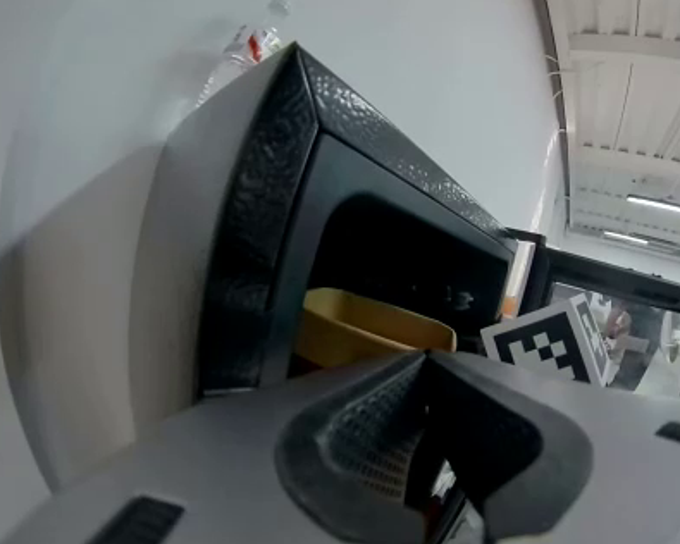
Query: distance from camera to the point at (620, 104)?
Result: 1186 mm.
Query: does the camera sit more than 50 mm from the point at (567, 357)
Result: Yes.
Query: Please determine how far apart the point at (400, 147) and the point at (577, 117) are.
Result: 3426 mm.
